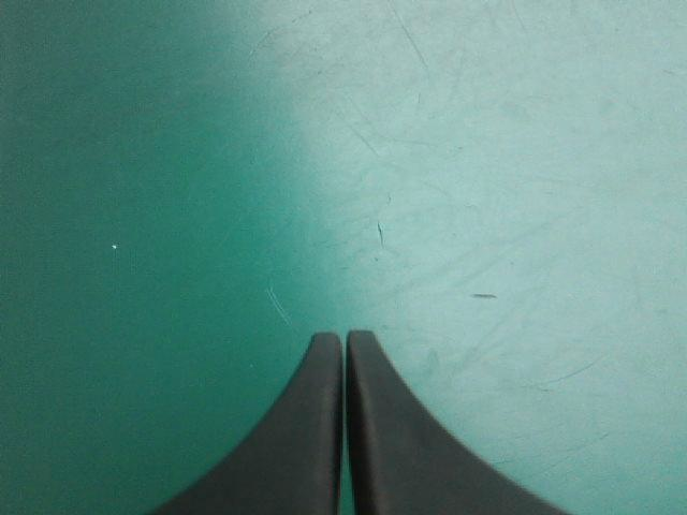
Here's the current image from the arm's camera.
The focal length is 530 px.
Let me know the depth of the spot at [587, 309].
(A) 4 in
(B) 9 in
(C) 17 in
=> B
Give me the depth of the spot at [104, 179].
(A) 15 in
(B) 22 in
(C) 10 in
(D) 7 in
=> C
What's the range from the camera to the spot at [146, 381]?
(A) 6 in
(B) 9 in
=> B
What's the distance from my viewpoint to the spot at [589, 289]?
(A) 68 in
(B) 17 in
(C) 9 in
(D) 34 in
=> C
